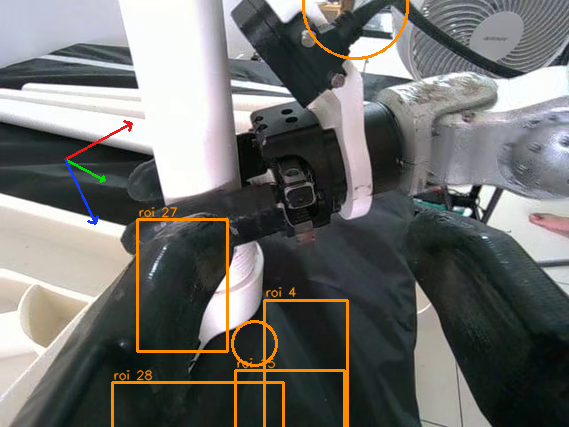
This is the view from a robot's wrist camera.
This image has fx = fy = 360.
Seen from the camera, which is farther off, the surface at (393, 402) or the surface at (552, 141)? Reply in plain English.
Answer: Farther: the surface at (393, 402)
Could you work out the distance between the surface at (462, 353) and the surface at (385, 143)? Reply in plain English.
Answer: That's roughly 11.2 cm.
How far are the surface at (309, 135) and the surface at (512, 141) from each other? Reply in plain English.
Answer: Around 9.1 cm.
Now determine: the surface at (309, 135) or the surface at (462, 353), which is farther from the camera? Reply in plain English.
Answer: The surface at (309, 135) is the farther one.
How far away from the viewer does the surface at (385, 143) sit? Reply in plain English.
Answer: About 16.7 cm.
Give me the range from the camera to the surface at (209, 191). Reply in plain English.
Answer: 15.9 cm or so.
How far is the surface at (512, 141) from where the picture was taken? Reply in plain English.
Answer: Maybe 15.8 cm.
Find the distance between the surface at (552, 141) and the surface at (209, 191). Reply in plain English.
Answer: They're about 14.9 cm apart.
